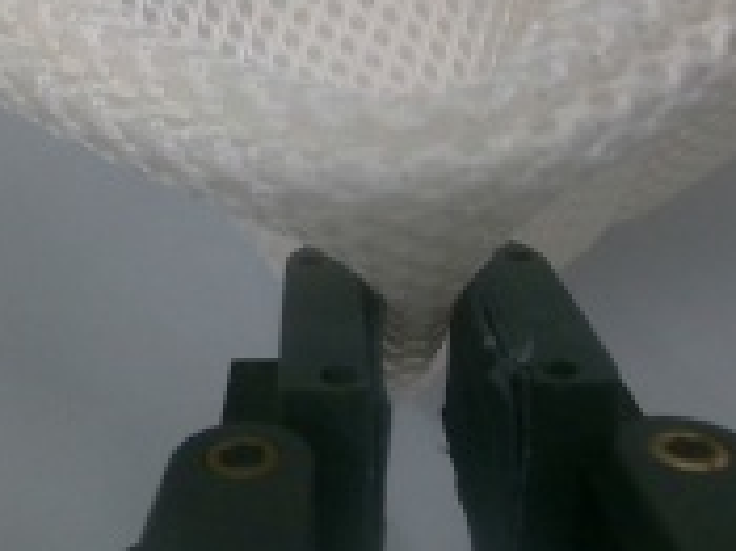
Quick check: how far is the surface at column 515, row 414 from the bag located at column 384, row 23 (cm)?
Approximately 10.5 cm.

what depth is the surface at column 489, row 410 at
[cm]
Somewhere near 8.6 cm.

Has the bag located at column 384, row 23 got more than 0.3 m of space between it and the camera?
No

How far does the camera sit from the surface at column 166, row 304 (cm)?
Around 16.2 cm.

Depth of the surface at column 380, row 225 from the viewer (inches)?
3.8 in or so.

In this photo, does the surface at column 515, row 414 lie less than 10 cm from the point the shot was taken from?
Yes

